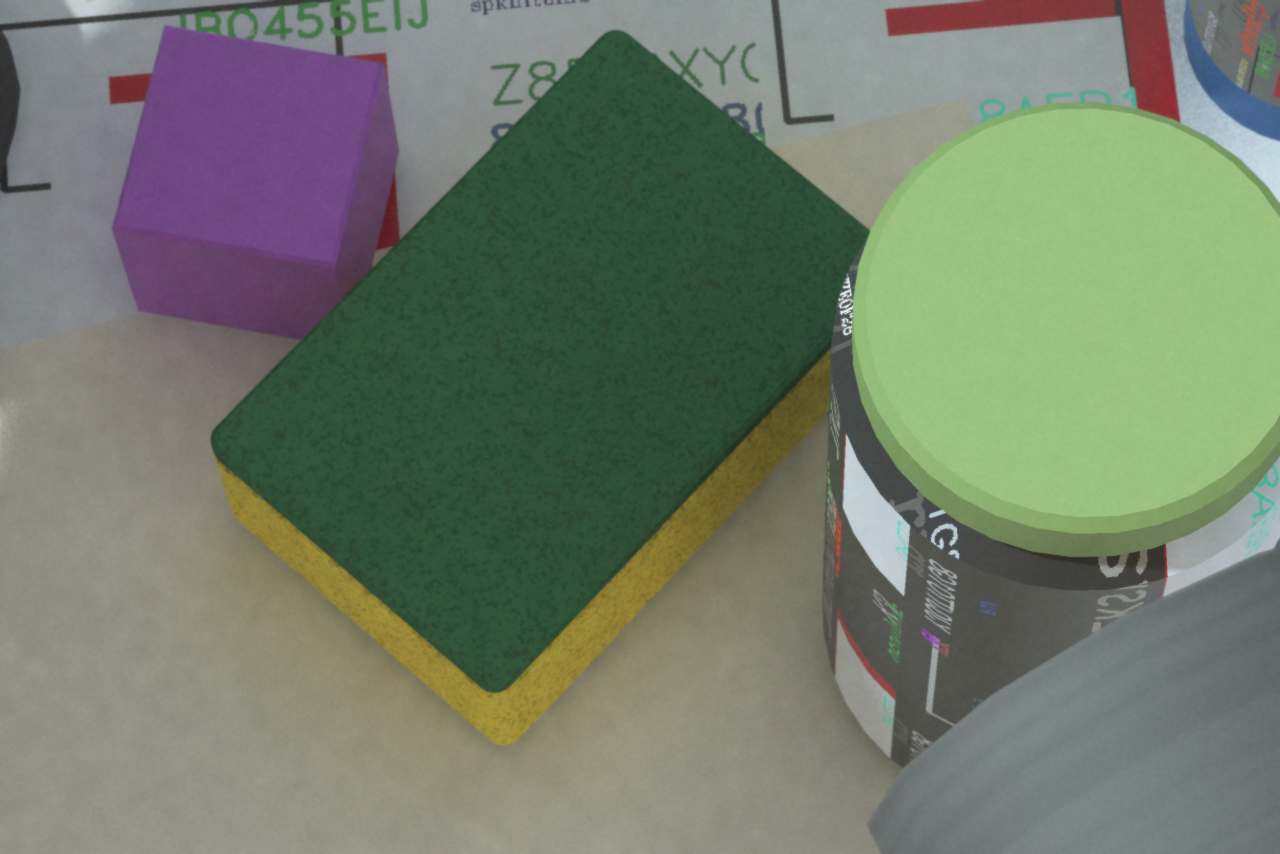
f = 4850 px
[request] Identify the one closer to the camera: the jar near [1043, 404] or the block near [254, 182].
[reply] the jar
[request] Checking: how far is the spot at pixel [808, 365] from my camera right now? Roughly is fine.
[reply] 0.87 meters
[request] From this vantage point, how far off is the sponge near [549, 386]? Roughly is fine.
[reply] 0.87 meters
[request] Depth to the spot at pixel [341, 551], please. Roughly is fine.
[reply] 0.86 meters
